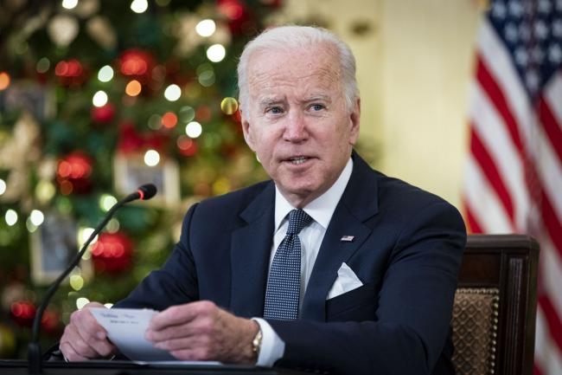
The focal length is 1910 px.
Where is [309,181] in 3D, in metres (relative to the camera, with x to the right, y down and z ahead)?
(0.07, -0.01, 4.42)

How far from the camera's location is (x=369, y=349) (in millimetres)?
3543

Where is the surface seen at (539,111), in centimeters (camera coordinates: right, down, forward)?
(118, -35, 866)

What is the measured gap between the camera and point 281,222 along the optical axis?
4.67 metres

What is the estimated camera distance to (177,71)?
10055mm

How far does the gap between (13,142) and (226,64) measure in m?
1.18

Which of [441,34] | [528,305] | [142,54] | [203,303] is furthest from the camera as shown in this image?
[441,34]

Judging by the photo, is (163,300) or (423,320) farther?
(163,300)

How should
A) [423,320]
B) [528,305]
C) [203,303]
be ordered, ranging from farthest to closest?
[528,305], [423,320], [203,303]

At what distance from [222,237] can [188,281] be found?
0.16 m

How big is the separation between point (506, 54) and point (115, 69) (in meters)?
2.24

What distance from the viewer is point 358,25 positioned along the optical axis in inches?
476

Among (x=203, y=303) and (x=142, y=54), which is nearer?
(x=203, y=303)

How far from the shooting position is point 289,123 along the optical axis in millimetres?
4367

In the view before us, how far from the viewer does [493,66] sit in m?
8.95

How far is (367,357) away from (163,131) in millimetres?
6163

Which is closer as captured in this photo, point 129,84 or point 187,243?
point 187,243

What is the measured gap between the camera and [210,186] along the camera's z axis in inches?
388

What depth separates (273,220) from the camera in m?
4.70

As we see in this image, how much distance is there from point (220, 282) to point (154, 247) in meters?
4.83

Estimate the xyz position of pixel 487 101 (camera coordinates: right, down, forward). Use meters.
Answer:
(0.97, -0.40, 9.01)

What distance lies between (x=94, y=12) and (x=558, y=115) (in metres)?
2.47

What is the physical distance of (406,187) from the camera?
4.63 m
